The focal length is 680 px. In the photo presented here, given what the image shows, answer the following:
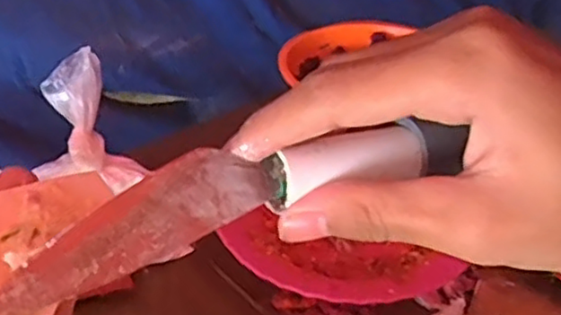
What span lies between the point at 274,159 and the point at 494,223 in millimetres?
69

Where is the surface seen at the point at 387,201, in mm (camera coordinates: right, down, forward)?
(32, 13, 204)

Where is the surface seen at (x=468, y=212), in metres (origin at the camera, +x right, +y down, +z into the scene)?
(0.053, 0.015, 0.192)

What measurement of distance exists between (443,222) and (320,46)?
1.930 feet

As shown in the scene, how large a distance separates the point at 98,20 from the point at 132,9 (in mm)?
49

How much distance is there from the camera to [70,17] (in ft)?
2.531

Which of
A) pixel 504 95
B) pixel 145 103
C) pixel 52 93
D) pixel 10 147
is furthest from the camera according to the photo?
pixel 145 103

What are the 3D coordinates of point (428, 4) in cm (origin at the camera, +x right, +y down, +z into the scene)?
(26.1, -27.0, 120.1)

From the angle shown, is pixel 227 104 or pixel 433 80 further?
pixel 227 104

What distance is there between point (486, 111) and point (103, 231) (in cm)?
11.1

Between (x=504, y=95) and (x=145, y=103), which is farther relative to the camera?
(x=145, y=103)

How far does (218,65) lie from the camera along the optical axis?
957mm

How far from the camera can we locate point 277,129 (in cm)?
20.6

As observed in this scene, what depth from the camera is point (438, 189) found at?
20.0 cm

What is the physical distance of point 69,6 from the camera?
0.766 metres

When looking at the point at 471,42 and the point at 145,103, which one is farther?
the point at 145,103

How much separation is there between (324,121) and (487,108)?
0.046 metres

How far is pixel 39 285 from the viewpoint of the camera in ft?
0.586

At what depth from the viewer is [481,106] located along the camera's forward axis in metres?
0.185

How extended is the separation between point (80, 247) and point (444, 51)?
0.113 m

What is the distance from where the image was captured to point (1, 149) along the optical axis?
0.777 meters

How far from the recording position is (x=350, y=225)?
0.210 metres

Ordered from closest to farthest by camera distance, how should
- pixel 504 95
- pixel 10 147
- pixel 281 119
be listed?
1. pixel 504 95
2. pixel 281 119
3. pixel 10 147
